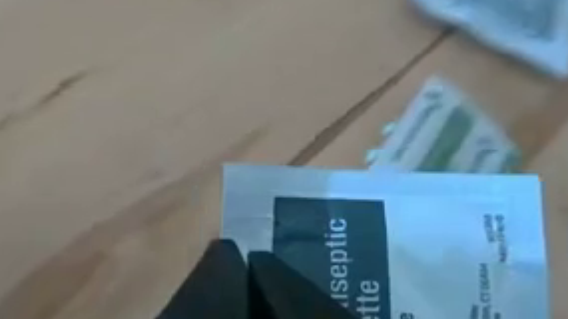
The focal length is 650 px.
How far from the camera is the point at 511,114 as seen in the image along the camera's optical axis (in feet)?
0.668

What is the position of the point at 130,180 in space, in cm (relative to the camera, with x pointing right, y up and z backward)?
(-3.8, -0.5, -15.7)

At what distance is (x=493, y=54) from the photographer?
0.690 ft

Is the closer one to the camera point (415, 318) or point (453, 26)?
point (415, 318)

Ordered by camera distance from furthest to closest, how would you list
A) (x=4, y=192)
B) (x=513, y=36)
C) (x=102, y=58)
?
1. (x=513, y=36)
2. (x=102, y=58)
3. (x=4, y=192)

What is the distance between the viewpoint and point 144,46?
0.171 m

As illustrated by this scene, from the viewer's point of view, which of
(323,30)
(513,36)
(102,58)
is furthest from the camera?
(513,36)

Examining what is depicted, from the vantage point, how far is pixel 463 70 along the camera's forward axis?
0.204m

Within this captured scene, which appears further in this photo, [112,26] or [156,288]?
[112,26]

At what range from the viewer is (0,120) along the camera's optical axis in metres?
0.151

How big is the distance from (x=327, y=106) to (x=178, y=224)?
0.182 ft

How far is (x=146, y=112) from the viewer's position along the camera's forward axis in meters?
0.164

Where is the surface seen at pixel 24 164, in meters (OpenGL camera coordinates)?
(-0.063, -0.001, -0.149)

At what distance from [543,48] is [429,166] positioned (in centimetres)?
6.3

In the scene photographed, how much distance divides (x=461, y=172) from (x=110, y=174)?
0.097 metres

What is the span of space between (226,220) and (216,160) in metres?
0.016

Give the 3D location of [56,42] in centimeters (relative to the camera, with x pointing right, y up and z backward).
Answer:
(-6.0, 3.1, -16.3)

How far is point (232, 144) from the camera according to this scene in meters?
0.169

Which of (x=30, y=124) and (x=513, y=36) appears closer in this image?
(x=30, y=124)

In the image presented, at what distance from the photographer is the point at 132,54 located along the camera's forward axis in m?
0.169

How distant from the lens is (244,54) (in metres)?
0.181

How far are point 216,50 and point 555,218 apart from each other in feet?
0.351

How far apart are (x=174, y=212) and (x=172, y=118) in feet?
0.084
